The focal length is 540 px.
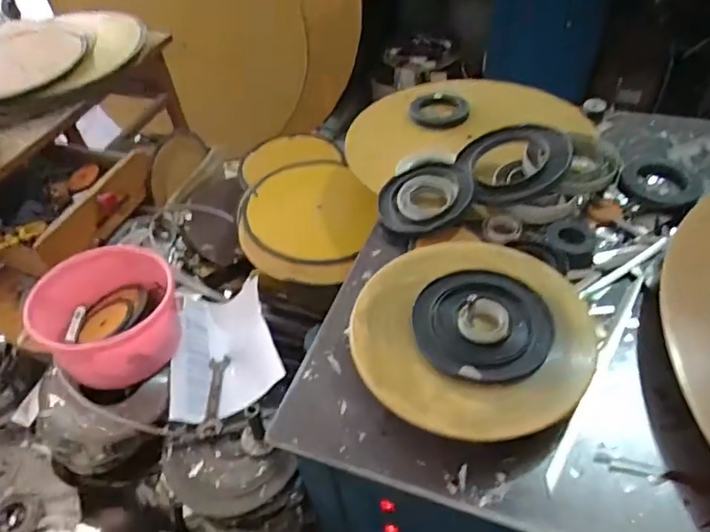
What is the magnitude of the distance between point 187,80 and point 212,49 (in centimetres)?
17.9

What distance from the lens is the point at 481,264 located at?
2.237 feet

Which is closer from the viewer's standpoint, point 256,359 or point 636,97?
point 256,359

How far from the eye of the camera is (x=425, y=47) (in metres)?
2.347

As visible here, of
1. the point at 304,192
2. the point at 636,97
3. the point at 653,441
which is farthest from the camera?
the point at 636,97

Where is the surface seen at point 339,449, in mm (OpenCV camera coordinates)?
(-18, 217, 632)

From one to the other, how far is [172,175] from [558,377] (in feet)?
3.383

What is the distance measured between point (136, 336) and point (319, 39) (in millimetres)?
1646

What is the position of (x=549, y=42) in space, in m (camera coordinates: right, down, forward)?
(0.695, -0.800, 1.907)

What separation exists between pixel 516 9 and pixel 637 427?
5.826ft

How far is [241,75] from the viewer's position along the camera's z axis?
228.2 centimetres

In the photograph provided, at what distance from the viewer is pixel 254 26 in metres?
2.167

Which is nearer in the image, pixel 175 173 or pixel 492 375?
pixel 492 375

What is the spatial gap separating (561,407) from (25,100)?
1306mm

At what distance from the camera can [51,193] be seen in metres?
1.240

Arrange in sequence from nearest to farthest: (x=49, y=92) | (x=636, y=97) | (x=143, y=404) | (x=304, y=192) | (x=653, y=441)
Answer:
(x=653, y=441) → (x=143, y=404) → (x=304, y=192) → (x=49, y=92) → (x=636, y=97)

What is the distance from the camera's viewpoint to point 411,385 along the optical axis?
0.610 m

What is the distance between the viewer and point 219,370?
96.1 centimetres

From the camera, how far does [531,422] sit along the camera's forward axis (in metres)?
0.572

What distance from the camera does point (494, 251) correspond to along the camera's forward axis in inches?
26.81

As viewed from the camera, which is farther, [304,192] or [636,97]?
[636,97]

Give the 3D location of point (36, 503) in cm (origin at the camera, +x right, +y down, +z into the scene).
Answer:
(-55.7, 41.5, 94.4)

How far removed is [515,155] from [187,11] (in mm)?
1787
